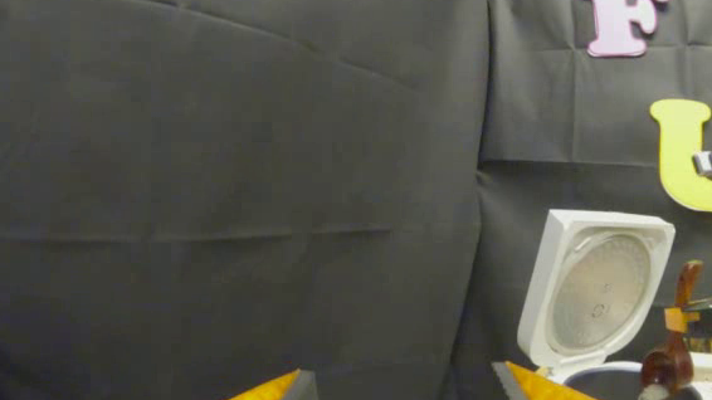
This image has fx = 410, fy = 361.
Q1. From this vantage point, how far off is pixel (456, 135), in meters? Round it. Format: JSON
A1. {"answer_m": 1.15}

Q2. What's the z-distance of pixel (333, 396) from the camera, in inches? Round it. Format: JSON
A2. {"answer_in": 34}

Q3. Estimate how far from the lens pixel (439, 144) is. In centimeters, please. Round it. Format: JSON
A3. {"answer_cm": 109}

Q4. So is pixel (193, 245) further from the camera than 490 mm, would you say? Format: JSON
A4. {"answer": true}

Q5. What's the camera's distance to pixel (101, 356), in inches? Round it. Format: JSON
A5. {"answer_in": 20}

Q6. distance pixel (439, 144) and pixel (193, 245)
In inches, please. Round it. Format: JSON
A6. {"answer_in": 29}

